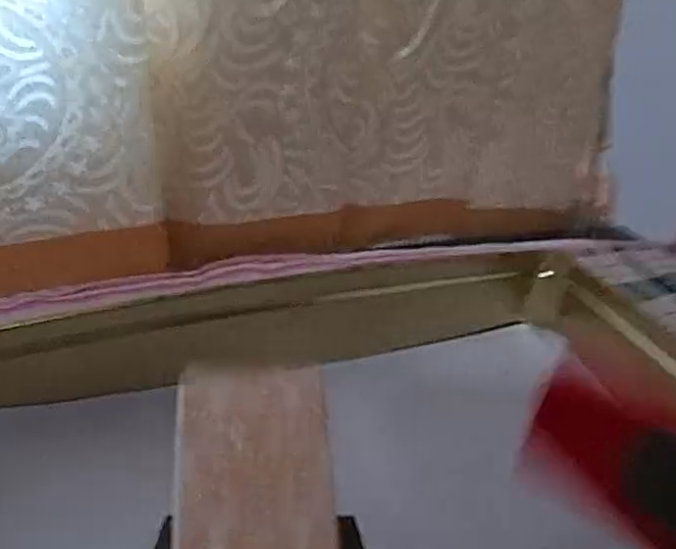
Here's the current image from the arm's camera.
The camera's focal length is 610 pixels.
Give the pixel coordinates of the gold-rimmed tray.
x=176, y=313
